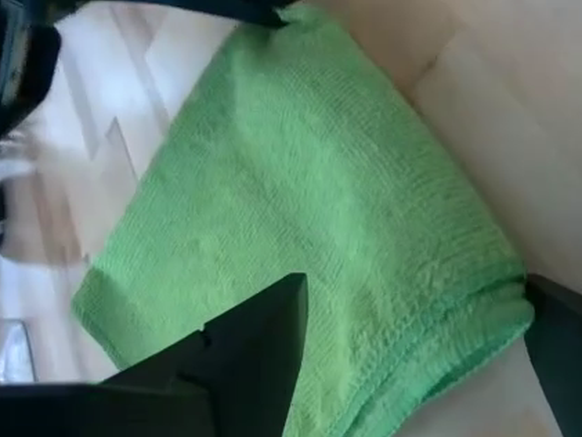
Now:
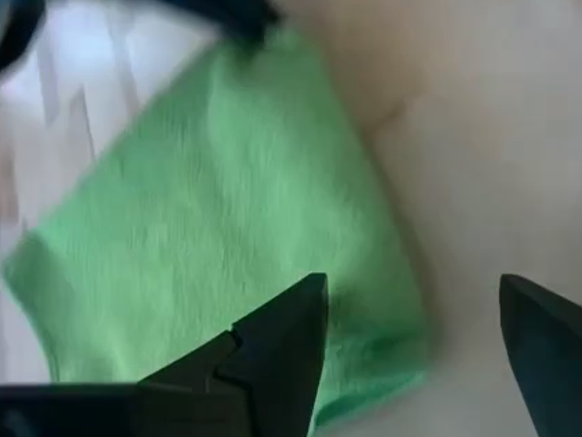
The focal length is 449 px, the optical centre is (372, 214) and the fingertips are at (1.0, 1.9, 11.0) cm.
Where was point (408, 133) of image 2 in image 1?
[448, 78]
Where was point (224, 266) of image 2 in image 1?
[280, 257]
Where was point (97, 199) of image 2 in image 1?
[146, 222]
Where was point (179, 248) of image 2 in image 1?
[231, 250]
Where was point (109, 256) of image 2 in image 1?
[166, 273]
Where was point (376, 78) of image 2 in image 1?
[403, 30]
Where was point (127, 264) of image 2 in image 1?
[185, 276]
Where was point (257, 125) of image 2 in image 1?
[288, 105]
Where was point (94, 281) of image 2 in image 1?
[156, 302]
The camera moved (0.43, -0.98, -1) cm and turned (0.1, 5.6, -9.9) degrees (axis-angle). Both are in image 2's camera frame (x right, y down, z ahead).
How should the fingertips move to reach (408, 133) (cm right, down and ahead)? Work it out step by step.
Same point in image 1: (448, 78)
Lens distortion: small
Corrected for the turn = (448, 78) rotated by (-0.1, -5.6, 9.9) degrees = (425, 92)
Parallax in y = 92 - 133 = -41 px
Pixels from centre = 92 - 214 = -122 px
Depth = (focal length * move down - pixels from centre * move ahead) / parallax = (449 * (-0.98) - (-122) * (-1)) / (-41) = (-440.02 - 122) / (-41) = -562.02 / (-41) = 13.7 cm
Right of the camera = (x - centre x) * depth / focal length = (408 - 372) * 13.7 / 449 = 1.1 cm
Down from the camera = (y - centre y) * depth / focal length = (133 - 214) * 13.7 / 449 = -2.5 cm
Offset = (right, down, depth) - fingertips = (1.1, -2.5, 13.7) - (1.0, 1.9, 11.0) = (0.1, -4.4, 2.7) cm
Between the fingers? no
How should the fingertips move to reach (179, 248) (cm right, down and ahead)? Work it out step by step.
Same point in image 1: (231, 250)
Lens distortion: small
Corrected for the turn = (231, 250) rotated by (-0.1, -5.6, 9.9) degrees = (177, 223)
Parallax in y = 223 - 248 = -25 px
Pixels from centre = 223 - 214 = 9 px
Depth = (focal length * move down - pixels from centre * move ahead) / parallax = (449 * (-0.98) - 9 * (-1)) / (-25) = (-440.02 - (-9)) / (-25) = -431.02 / (-25) = 17.2 cm
Right of the camera = (x - centre x) * depth / focal length = (179 - 372) * 17.2 / 449 = -7.4 cm
Down from the camera = (y - centre y) * depth / focal length = (248 - 214) * 17.2 / 449 = 1.3 cm
Offset = (right, down, depth) - fingertips = (-7.4, 1.3, 17.2) - (1.0, 1.9, 11.0) = (-8.4, -0.6, 6.2) cm
Between the fingers? no
